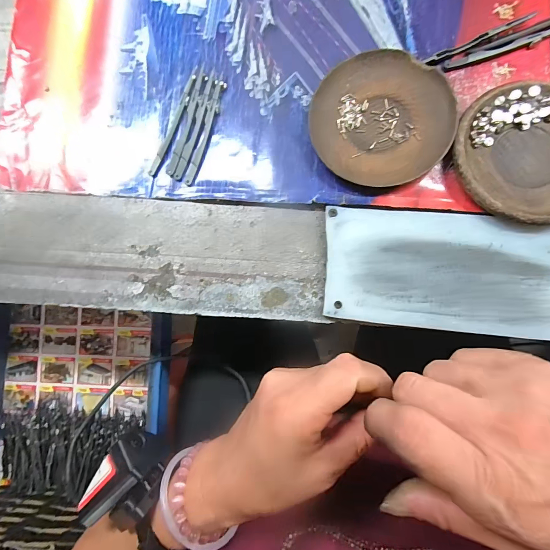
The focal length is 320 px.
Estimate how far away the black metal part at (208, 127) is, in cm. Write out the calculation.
Opposite edges: (223, 81), (188, 186)
True span ~ 10.0 cm
Apparent span = sqrt((223 - 188)**2 + (186 - 81)**2) = 111 px
Depth = focal length * true span / apparent span = 320 * 10.0 / 111 = 28.8 cm
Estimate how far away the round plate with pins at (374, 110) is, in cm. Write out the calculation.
Opposite edges: (308, 118), (458, 118)
True span ~ 12.5 cm
Apparent span = 458 - 308 = 150 px
Depth = focal length * true span / apparent span = 320 * 12.5 / 150 = 26.7 cm
